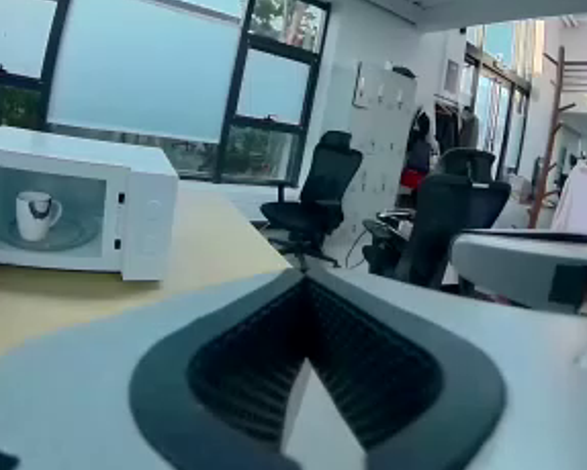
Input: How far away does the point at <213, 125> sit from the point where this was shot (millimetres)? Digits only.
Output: 2778
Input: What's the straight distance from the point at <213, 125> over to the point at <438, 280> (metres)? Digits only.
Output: 2.342
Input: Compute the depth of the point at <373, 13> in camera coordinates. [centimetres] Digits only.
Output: 274.5
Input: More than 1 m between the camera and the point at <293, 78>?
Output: yep
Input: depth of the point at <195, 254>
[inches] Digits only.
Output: 33.4
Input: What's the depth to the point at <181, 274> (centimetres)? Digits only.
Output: 74.1
